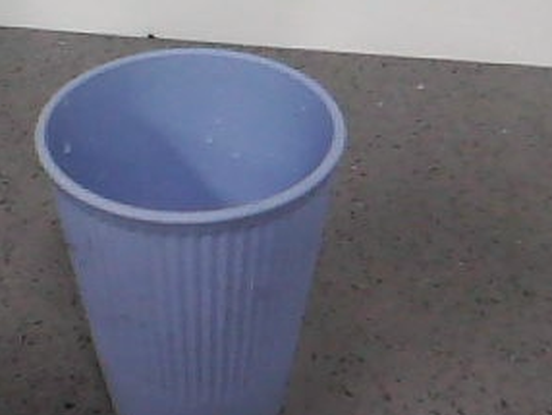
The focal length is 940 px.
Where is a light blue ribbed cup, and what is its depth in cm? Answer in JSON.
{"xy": [188, 161], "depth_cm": 29.7}
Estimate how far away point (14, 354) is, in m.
0.33
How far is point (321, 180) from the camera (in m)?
0.23
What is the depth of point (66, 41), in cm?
50.8
